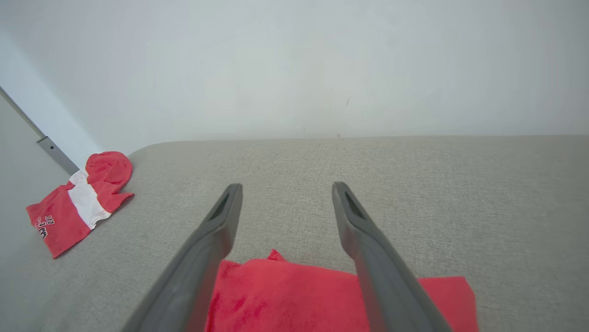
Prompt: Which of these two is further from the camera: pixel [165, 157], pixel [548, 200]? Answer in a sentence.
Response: Between pixel [165, 157] and pixel [548, 200], the more distant from the lens is pixel [165, 157].

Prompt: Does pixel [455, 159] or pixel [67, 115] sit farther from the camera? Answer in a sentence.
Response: From the camera's viewpoint, the farther of pixel [455, 159] and pixel [67, 115] is pixel [67, 115].

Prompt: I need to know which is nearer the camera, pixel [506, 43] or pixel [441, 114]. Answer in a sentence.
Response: Comparing pixel [506, 43] with pixel [441, 114], the nearer to the camera is pixel [506, 43].

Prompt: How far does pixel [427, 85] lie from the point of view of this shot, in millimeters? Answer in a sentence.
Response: The estimated depth of pixel [427, 85] from the camera is 456 millimeters.

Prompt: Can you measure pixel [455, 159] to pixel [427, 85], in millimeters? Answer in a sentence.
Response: Measured point to point, pixel [455, 159] and pixel [427, 85] are 237 millimeters apart.

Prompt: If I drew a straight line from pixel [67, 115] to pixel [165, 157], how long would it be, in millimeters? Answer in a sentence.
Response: The estimated distance from pixel [165, 157] to pixel [67, 115] is 840 millimeters.

